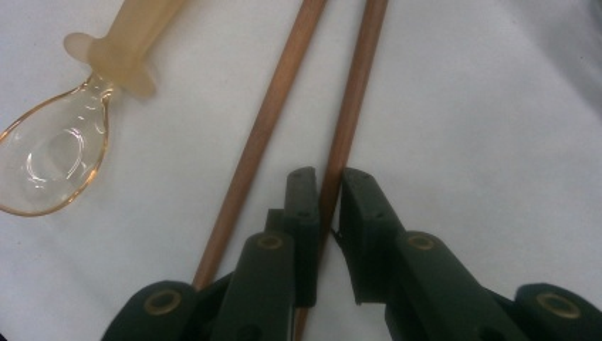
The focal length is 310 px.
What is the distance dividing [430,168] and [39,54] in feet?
0.479

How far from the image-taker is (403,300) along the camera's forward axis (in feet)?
0.207

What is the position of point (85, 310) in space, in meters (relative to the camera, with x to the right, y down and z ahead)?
(-0.079, 0.052, 0.113)

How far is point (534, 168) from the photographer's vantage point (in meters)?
0.113

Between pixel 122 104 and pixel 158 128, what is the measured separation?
0.015 m

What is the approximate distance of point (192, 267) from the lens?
11.3cm

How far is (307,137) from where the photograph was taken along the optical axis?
11.1 centimetres

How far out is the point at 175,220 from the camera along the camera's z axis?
0.367ft

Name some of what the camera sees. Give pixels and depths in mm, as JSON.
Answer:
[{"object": "pale handle", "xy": [138, 36], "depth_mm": 99}]

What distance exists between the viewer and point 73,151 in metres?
0.110

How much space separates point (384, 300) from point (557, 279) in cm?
8.6

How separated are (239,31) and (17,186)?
97 mm

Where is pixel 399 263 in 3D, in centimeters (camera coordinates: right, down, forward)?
(2.1, 2.0, 6.5)

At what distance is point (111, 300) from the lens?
11.3 cm

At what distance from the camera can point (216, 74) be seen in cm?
11.0
